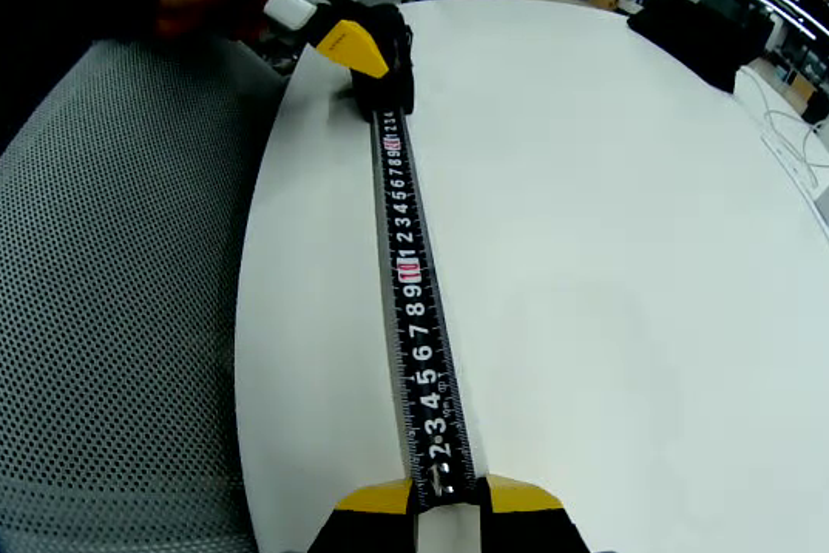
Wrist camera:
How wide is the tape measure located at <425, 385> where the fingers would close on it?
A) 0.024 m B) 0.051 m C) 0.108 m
A)
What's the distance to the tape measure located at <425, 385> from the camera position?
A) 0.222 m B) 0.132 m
B)
